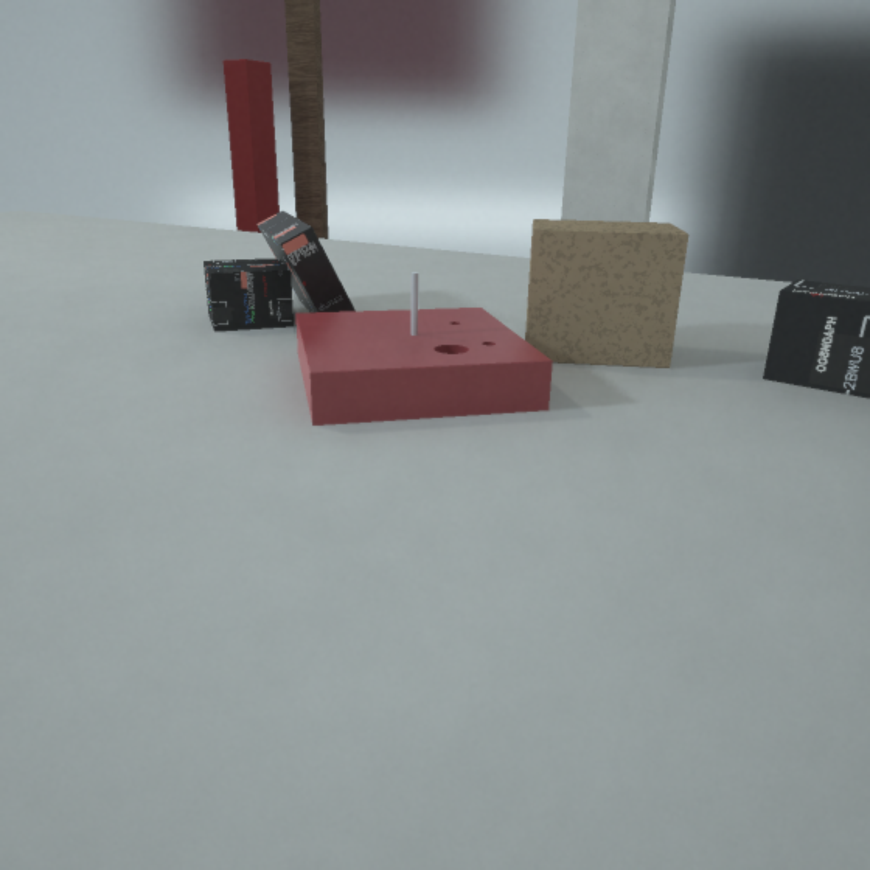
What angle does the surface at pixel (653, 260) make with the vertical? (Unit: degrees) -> around 0 deg
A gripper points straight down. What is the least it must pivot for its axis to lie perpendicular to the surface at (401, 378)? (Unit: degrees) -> around 90 deg
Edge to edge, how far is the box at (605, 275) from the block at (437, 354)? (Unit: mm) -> around 20 millimeters
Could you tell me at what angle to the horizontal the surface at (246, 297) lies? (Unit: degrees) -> around 90 deg
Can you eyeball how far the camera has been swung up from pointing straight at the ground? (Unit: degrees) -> around 68 deg
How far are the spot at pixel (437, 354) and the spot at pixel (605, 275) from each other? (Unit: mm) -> around 143 millimeters
